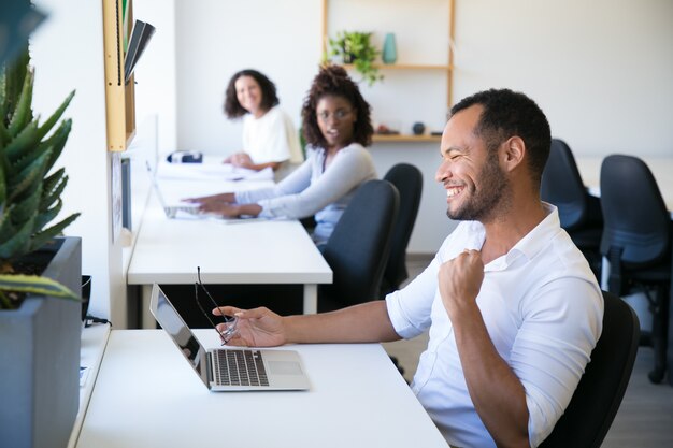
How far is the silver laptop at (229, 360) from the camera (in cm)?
163.1
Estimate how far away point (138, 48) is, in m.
2.033
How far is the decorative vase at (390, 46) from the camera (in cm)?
572.3
